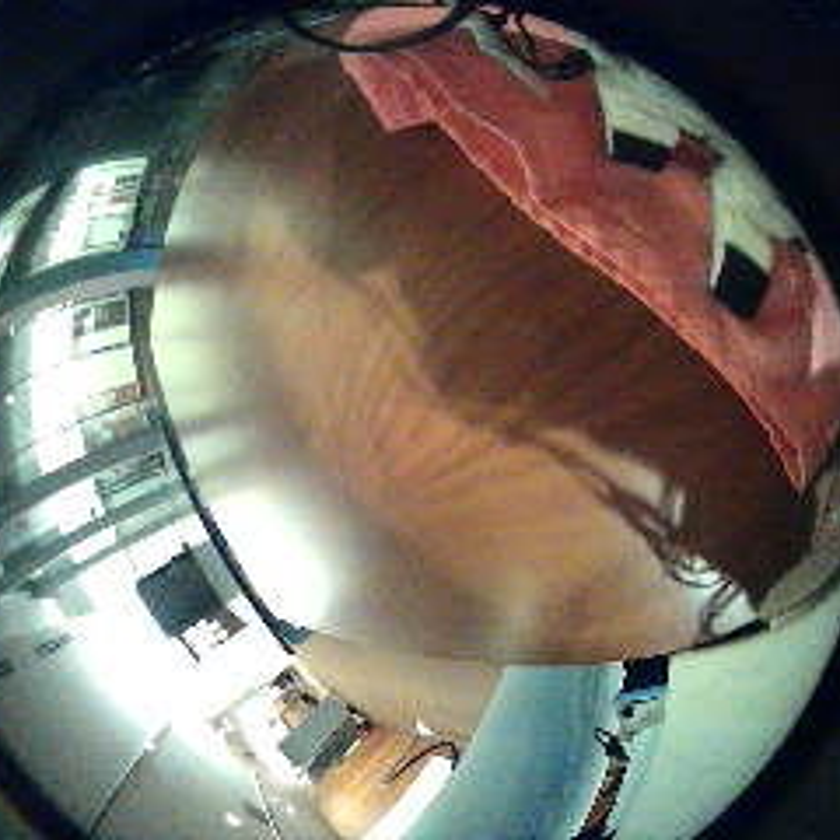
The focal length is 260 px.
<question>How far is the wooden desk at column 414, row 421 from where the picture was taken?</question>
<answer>Roughly 10.1 cm from the viewpoint.</answer>
